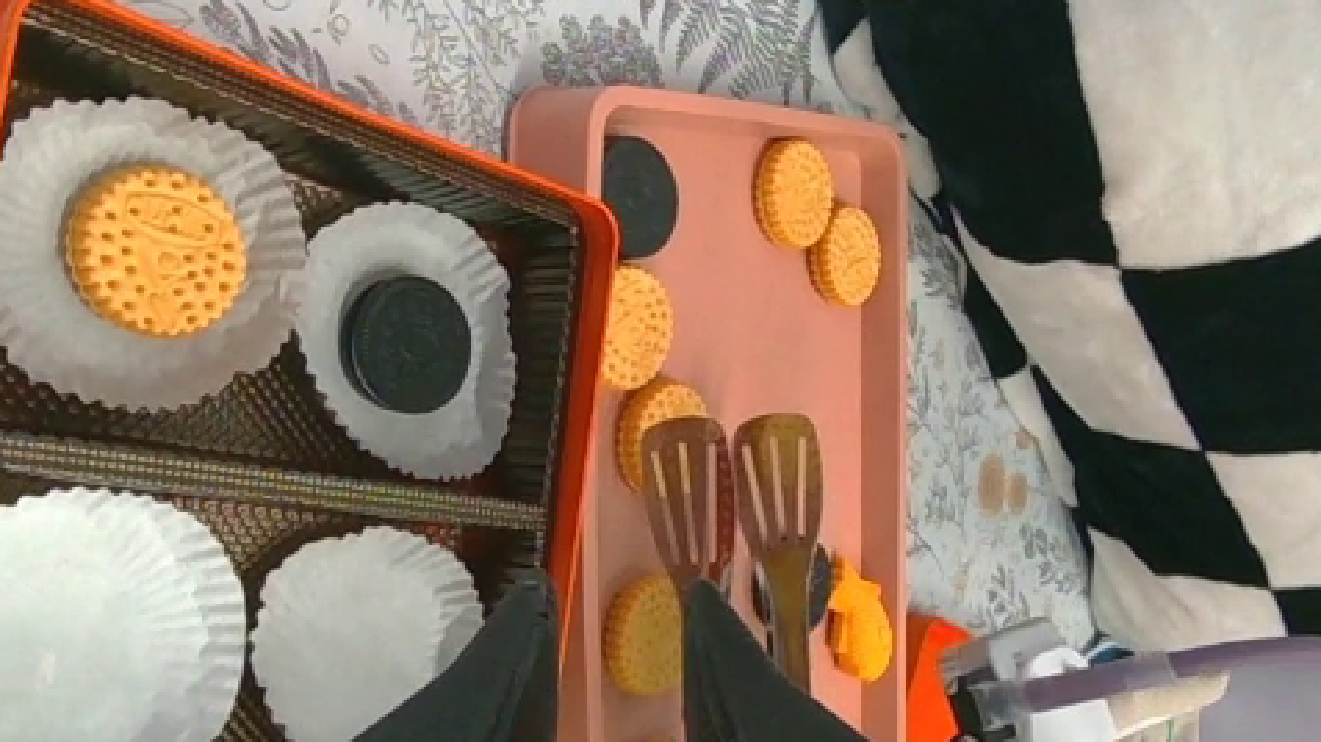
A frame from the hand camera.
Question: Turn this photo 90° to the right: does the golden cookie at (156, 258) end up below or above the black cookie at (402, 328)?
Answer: above

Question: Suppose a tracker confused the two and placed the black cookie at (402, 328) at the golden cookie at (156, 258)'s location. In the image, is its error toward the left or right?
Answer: left

